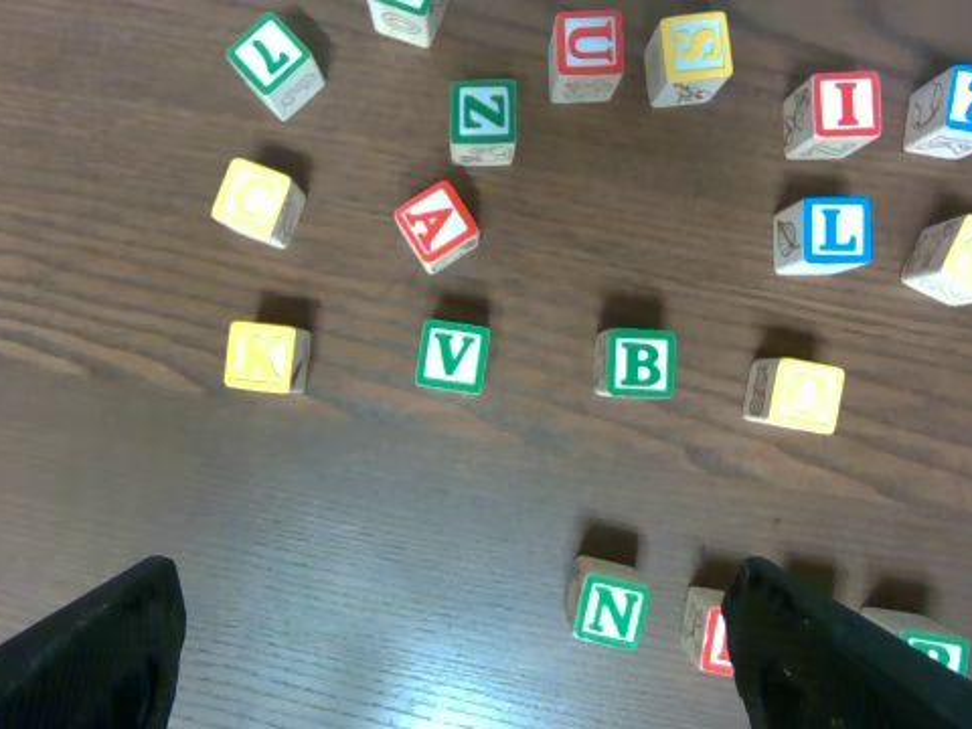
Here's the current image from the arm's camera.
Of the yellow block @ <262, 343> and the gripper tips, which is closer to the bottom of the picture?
The gripper tips

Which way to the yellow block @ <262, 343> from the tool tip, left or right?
Left

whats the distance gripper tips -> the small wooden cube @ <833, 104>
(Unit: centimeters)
Around 30.2 cm

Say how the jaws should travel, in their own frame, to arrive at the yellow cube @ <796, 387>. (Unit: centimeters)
Right by 15.4 cm, down by 6.4 cm and forward by 18.5 cm

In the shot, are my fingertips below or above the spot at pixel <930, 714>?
Above

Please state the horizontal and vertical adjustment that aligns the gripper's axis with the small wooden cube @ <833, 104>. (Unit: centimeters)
Right by 17.2 cm and up by 4.9 cm

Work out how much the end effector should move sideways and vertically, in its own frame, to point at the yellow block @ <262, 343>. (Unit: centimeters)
Left by 8.3 cm and down by 4.9 cm

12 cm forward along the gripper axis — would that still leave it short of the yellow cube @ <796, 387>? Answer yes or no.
Yes

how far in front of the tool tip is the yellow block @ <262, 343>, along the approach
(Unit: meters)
Around 0.200 m

